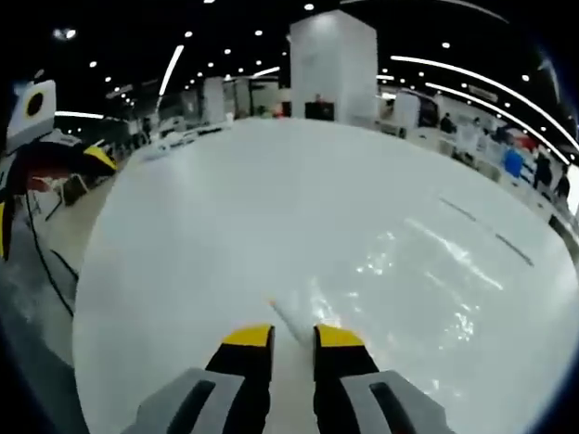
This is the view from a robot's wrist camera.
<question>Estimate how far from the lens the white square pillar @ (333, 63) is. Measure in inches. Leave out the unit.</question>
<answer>63.8</answer>
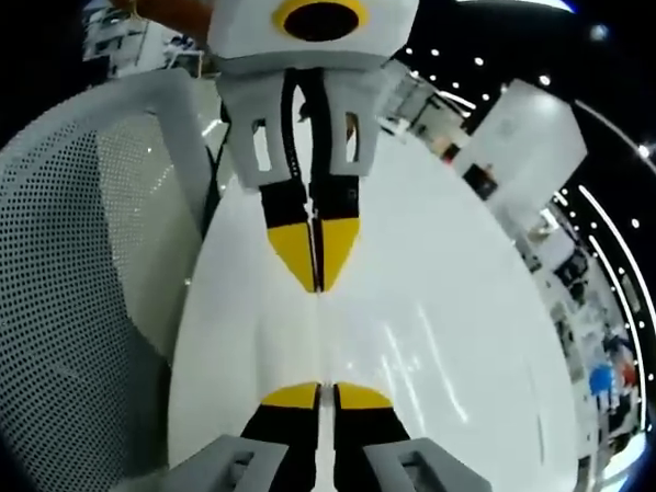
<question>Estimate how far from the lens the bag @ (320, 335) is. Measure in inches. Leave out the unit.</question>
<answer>7.2</answer>
